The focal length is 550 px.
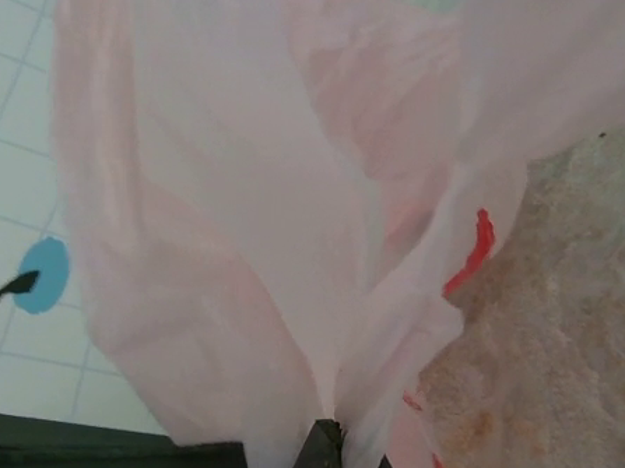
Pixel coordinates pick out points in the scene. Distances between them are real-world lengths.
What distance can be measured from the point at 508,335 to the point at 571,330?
0.04 m

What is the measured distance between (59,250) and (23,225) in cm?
4.5

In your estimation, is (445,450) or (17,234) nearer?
(445,450)

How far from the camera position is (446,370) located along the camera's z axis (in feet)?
1.00

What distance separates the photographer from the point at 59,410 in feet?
1.92

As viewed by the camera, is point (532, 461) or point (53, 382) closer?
point (532, 461)

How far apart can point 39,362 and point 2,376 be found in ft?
0.12

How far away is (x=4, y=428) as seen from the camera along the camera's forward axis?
4.51 inches

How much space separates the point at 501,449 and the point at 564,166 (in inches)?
5.80

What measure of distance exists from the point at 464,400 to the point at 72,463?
0.23 m

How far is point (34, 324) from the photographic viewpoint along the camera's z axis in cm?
58.7

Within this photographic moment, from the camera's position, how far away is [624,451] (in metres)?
0.21

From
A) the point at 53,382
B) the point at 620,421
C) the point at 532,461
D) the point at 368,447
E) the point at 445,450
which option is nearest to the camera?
the point at 368,447

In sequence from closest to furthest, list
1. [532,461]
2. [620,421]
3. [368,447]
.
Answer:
[368,447] → [620,421] → [532,461]

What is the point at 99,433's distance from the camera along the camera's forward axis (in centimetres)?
11.3

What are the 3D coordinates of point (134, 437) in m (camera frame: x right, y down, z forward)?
(-0.036, 0.042, 0.111)

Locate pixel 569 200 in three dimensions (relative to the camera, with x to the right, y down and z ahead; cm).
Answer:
(13.0, -1.7, 27.3)

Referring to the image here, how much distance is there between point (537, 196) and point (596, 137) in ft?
0.13

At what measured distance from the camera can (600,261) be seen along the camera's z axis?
24.6 cm

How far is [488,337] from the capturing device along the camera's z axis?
0.29 m

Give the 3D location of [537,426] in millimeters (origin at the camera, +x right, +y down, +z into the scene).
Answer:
(104, 89, 245)

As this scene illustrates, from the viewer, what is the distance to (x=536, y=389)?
0.829 feet

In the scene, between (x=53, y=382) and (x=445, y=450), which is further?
(x=53, y=382)
